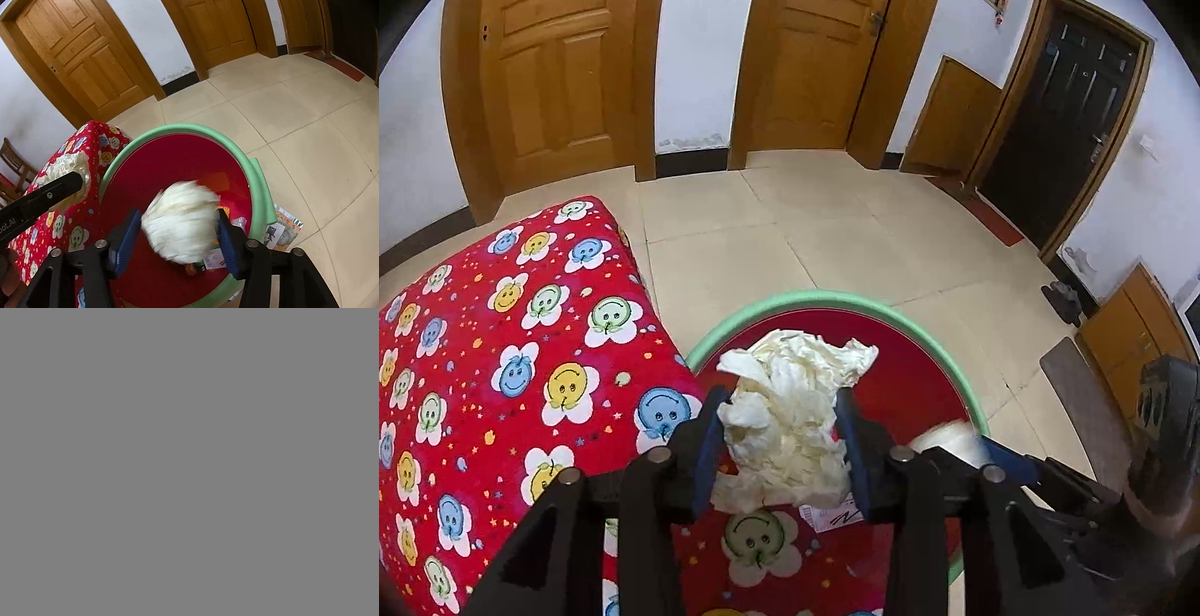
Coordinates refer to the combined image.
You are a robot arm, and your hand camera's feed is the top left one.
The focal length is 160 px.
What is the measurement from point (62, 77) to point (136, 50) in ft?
2.81

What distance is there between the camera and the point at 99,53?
1159 mm

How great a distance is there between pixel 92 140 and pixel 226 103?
1.00 m

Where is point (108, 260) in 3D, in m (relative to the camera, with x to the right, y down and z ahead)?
(-0.039, 0.050, 0.059)

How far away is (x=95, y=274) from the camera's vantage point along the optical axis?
0.144 ft

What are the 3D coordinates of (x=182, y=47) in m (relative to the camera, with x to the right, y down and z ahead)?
(-0.041, -0.928, 1.193)

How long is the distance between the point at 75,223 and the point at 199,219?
15.0cm

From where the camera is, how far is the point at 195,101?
1.26 metres

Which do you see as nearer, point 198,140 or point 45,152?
point 198,140

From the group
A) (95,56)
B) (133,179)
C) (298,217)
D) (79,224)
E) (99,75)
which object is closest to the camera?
(79,224)

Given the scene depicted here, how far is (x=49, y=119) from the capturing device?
1.20 m

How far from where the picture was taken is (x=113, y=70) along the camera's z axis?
1.32 metres

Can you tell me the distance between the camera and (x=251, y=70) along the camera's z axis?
1.32 m

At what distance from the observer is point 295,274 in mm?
45

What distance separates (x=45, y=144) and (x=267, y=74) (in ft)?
8.00

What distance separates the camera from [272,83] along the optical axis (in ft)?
3.62

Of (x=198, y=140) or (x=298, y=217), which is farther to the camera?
(x=298, y=217)
